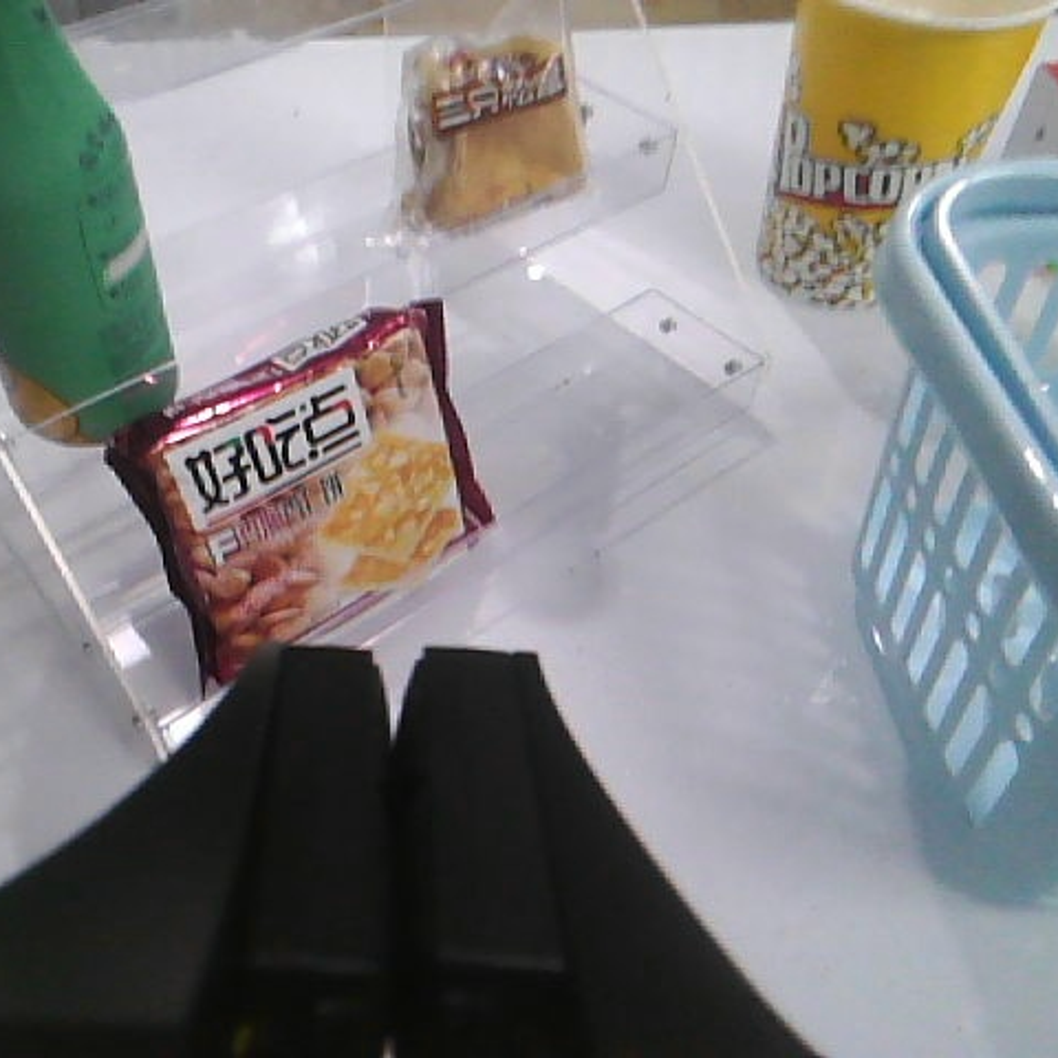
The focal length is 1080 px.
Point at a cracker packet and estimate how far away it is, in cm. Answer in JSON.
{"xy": [314, 488], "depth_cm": 41.4}
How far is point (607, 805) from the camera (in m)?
0.089
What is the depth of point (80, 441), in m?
0.408
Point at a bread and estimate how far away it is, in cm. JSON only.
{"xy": [497, 133], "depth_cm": 46.3}
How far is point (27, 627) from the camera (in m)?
0.480
